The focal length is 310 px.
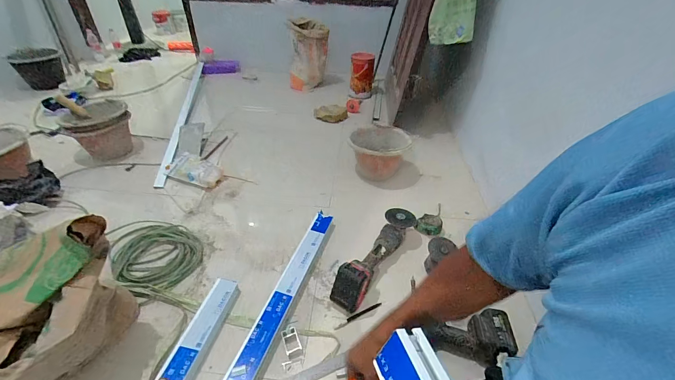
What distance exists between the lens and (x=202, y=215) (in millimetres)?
1100

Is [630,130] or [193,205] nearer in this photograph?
[630,130]

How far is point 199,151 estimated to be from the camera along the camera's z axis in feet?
4.72

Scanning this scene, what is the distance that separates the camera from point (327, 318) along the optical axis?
819mm

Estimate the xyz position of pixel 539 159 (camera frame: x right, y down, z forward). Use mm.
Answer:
(869, -133, 1338)

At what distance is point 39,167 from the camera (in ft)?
3.65

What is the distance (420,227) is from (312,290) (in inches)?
16.33

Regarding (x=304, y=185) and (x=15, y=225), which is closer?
(x=15, y=225)

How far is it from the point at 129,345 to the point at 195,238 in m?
0.34

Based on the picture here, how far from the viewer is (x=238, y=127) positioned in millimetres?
1599

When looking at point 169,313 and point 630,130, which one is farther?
point 169,313

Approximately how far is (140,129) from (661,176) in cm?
247.8

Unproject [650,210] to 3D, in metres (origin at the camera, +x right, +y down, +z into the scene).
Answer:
(0.189, 0.012, 0.188)

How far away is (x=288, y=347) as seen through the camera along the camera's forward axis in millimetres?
751

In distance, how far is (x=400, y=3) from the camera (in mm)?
1985

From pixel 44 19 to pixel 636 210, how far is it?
115.84 inches

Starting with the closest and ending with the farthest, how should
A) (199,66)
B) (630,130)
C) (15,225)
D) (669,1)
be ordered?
(630,130)
(15,225)
(669,1)
(199,66)

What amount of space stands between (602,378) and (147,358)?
89.0 cm

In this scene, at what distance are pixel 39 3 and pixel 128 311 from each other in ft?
7.56

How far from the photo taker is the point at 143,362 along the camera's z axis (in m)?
0.75

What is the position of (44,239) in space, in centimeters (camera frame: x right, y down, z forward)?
(-61.2, 10.4, 65.1)

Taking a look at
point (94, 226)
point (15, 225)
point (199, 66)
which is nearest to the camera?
point (94, 226)

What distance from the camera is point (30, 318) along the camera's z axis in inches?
22.74
